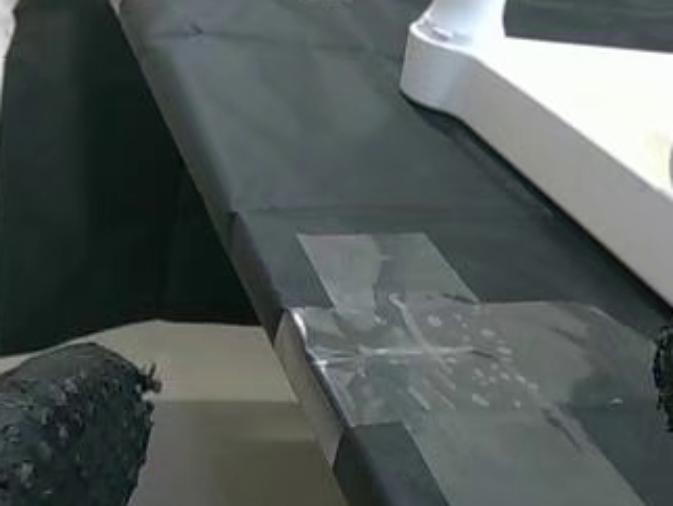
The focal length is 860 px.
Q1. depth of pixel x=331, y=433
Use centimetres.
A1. Around 23.8 cm.

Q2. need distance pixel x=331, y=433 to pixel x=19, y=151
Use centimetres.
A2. 70.3 cm or so.

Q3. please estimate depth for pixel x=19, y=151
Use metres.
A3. Depth: 0.851 m.

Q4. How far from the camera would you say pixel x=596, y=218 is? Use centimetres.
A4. Somewhere near 35.9 cm.

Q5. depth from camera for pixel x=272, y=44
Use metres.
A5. Roughly 0.503 m from the viewpoint.

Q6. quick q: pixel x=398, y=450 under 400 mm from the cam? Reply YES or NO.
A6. YES

